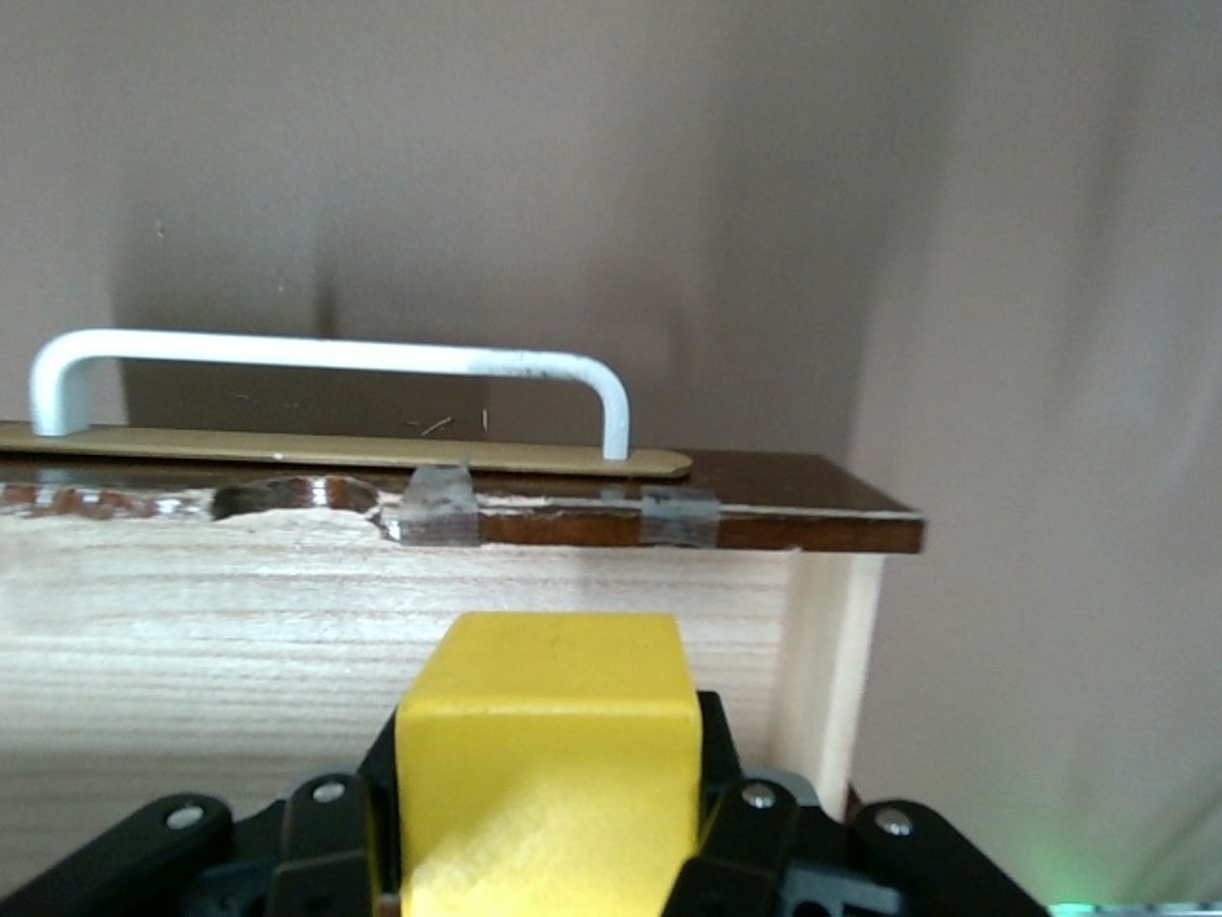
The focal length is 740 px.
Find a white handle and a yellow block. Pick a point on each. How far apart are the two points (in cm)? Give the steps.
White handle: at (62, 363), depth ≈ 20.5 cm
Yellow block: at (548, 726), depth ≈ 12.8 cm
Offset in the image plane ≈ 16.2 cm
Depth offset = 20.5 - 12.8 = 7.7 cm
Distance = √(offset in the image plane² + depth offset²) = √(16.2² + 7.7²) = 17.9 cm
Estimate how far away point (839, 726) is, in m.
0.239
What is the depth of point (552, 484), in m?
0.207
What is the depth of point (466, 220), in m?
0.346
